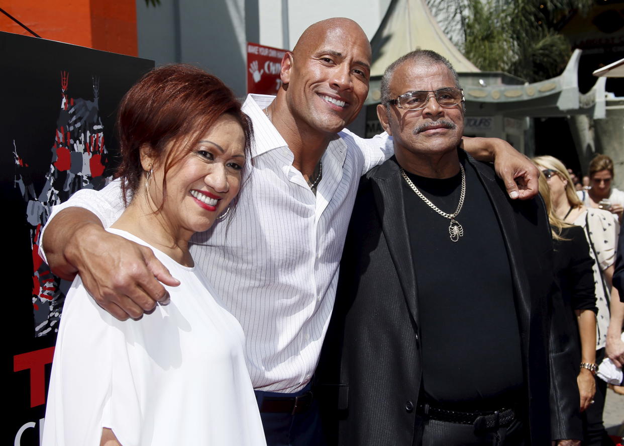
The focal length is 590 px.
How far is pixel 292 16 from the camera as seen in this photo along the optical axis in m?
11.6

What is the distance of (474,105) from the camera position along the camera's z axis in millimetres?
10039

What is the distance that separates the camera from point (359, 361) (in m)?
2.31

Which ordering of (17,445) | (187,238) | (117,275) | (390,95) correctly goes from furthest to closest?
(390,95) > (17,445) > (187,238) > (117,275)

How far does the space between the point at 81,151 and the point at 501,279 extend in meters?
1.74

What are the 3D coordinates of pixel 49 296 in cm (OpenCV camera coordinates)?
(-95, 27, 215)

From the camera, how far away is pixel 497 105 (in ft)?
33.1

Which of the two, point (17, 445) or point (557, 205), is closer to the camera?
point (17, 445)

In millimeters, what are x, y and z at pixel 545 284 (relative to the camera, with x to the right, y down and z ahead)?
(981, 260, 2475)

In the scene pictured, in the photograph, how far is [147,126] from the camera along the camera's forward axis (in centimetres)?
154

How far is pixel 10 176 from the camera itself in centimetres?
200

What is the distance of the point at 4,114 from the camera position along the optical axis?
1.97 metres

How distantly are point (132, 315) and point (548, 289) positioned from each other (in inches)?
72.4

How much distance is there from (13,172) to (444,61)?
1.79 m

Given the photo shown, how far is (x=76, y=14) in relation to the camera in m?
4.30

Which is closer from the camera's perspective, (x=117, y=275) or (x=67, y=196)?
(x=117, y=275)

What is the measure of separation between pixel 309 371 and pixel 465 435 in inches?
25.1

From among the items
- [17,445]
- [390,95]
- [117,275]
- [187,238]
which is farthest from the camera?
[390,95]

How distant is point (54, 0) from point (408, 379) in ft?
12.7

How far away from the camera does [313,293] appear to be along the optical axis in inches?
85.7

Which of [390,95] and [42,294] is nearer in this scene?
[42,294]

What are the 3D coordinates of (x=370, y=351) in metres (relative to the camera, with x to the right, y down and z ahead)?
(0.23, 0.50, 2.30)

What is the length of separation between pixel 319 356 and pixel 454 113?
45.9 inches
